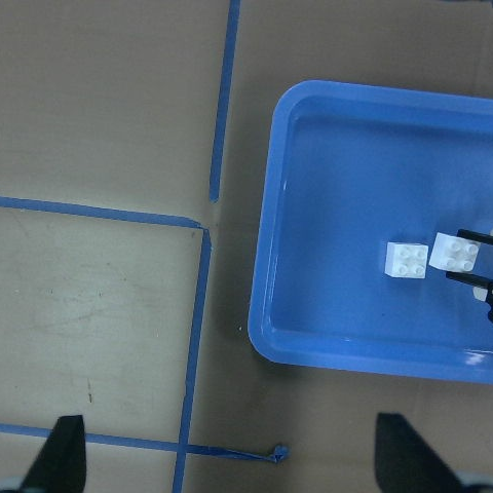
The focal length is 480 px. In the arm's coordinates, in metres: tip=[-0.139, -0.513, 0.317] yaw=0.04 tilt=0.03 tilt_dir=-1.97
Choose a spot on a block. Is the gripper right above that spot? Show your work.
Block: pixel (406, 257)
Going straight down, the gripper lands at: (211, 263)
Offset right in the image: about 0.186 m
Offset up in the image: about 0.010 m
Image right, in the arm's axes = (cos(yaw), sin(yaw)) = (cos(0.04), sin(0.04)) = (0.999, 0.040)
Image up, in the arm's axes = (-sin(yaw), cos(yaw)) = (-0.040, 0.999)
Move = offset right * image right + offset up * image up = 0.186 * (0.999, 0.040) + 0.010 * (-0.040, 0.999) = (0.185, 0.017) m
Goal = tip + move = (-0.139, -0.513) + (0.185, 0.017) = (0.046, -0.496) m
Distance to move = sqrt(0.185^2 + 0.017^2) = 0.186 m
Lined up (within 0.02 m)? 0.186 >= 0.02, so no
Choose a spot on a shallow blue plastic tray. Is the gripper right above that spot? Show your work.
Shallow blue plastic tray: pixel (374, 166)
Going straight down, the gripper lands at: (211, 263)
Offset right in the image: about 0.160 m
Offset up in the image: about 0.096 m
Image right, in the arm's axes = (cos(yaw), sin(yaw)) = (cos(0.04), sin(0.04)) = (0.999, 0.040)
Image up, in the arm's axes = (-sin(yaw), cos(yaw)) = (-0.040, 0.999)
Move = offset right * image right + offset up * image up = 0.160 * (0.999, 0.040) + 0.096 * (-0.040, 0.999) = (0.156, 0.102) m
Goal = tip + move = (-0.139, -0.513) + (0.156, 0.102) = (0.017, -0.411) m
Distance to move = sqrt(0.156^2 + 0.102^2) = 0.186 m
Lined up (within 0.02 m)? 0.186 >= 0.02, so no
